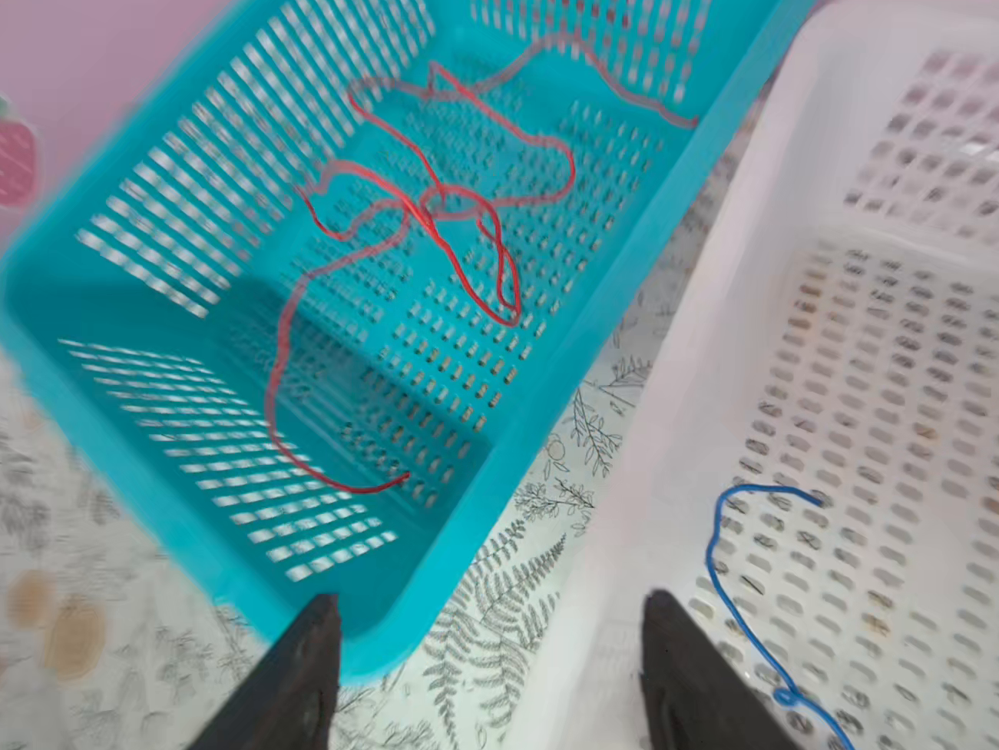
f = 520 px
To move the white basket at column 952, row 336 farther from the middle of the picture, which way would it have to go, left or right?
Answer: Right
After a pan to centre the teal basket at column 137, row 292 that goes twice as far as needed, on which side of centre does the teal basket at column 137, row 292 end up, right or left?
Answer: Right
